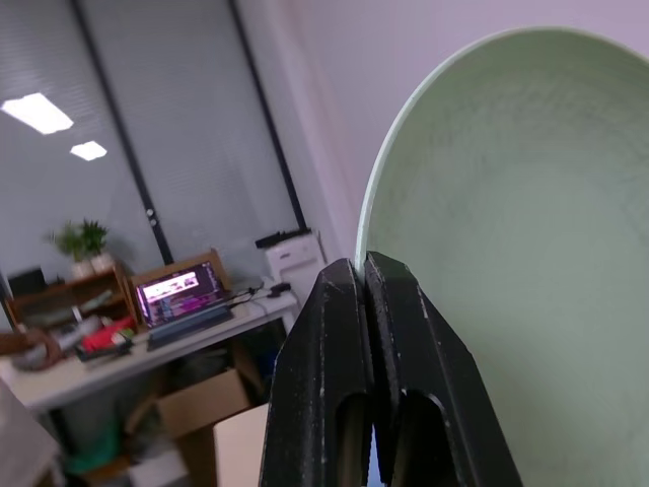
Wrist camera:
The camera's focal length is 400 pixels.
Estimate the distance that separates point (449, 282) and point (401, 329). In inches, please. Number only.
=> 2.5
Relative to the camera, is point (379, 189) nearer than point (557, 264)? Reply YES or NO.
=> YES
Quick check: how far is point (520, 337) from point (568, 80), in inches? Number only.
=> 3.6
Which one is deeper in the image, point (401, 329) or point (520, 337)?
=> point (520, 337)
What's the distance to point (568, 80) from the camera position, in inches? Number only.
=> 5.4
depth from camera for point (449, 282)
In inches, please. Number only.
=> 4.9
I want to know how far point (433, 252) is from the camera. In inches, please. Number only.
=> 4.8
